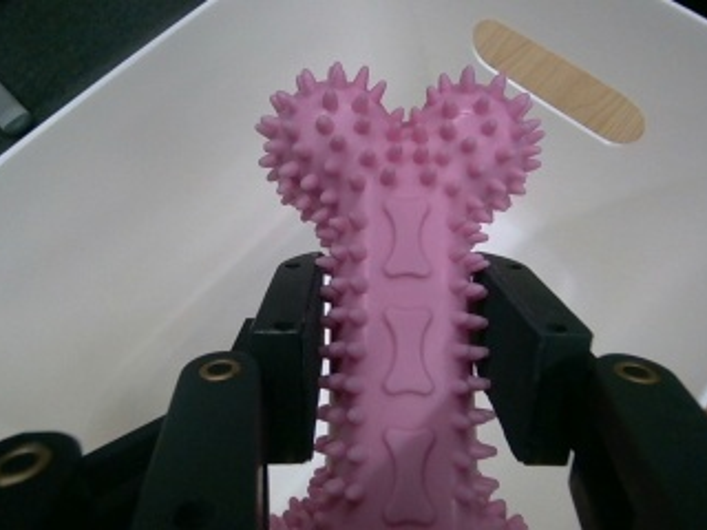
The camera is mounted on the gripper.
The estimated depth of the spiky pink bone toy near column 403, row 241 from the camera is 3.6 inches.
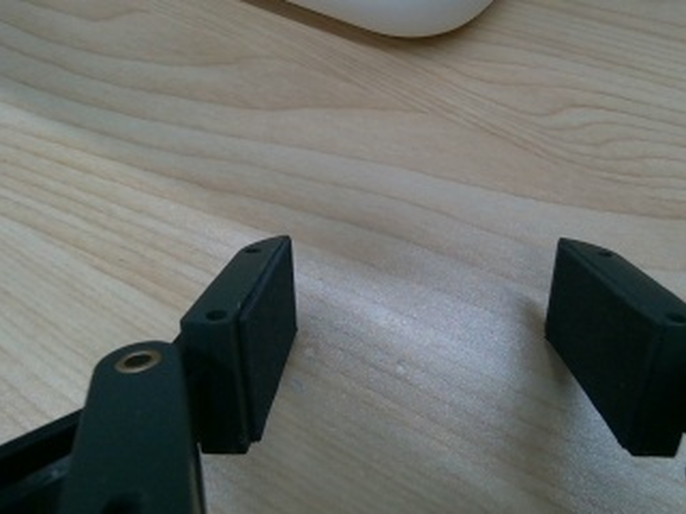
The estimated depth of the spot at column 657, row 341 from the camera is 2.4 inches.
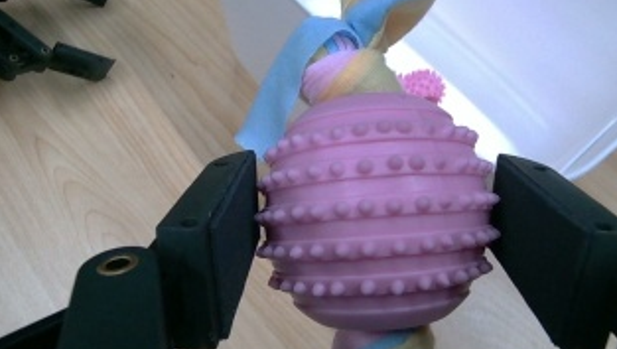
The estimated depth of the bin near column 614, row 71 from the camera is 10.1 inches.
